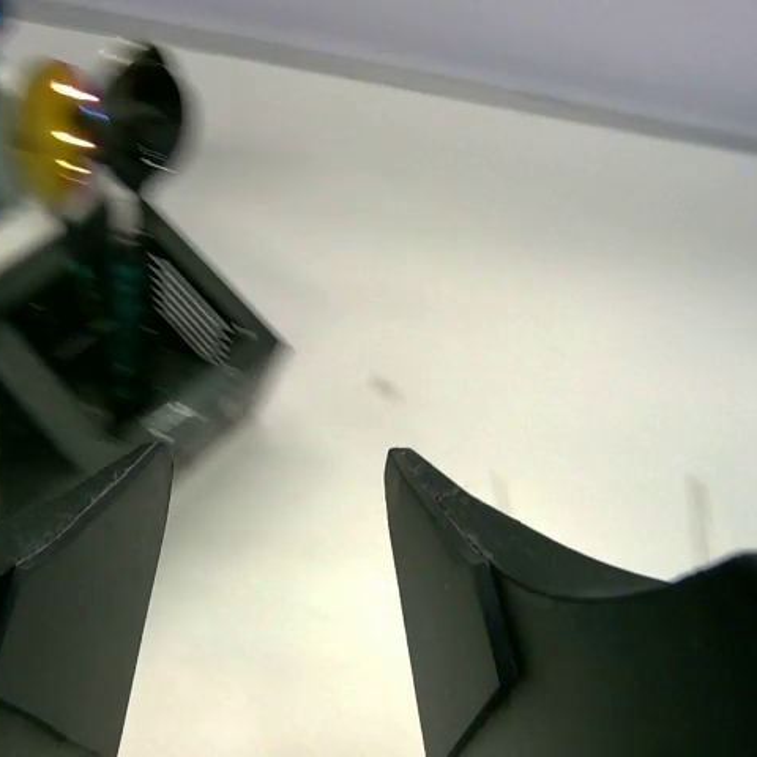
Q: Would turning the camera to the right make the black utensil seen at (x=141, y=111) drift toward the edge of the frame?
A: Yes.
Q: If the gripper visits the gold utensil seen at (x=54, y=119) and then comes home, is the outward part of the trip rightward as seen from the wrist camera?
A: No.
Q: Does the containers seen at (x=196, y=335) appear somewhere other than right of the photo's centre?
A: Yes.
